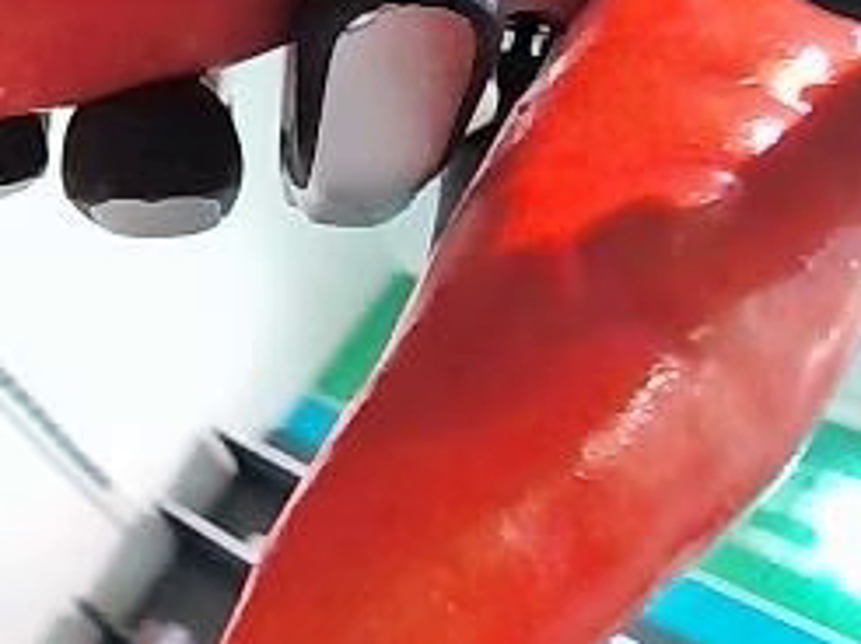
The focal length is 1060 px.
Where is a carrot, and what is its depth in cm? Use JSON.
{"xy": [589, 435], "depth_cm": 8.9}
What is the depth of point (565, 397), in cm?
8.9
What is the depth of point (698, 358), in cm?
9.0
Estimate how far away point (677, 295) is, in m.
0.091
